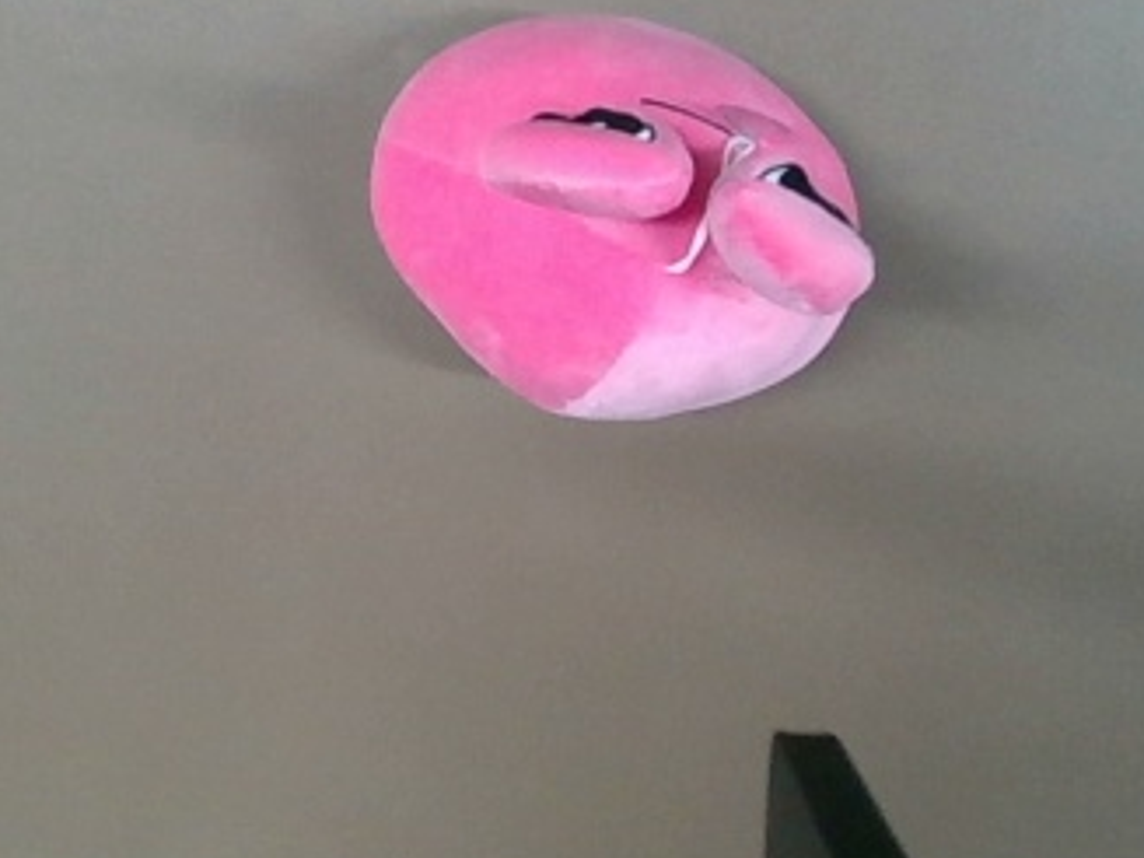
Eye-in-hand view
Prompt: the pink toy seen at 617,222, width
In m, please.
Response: 0.173 m

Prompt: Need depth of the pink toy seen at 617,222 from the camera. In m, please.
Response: 0.432 m

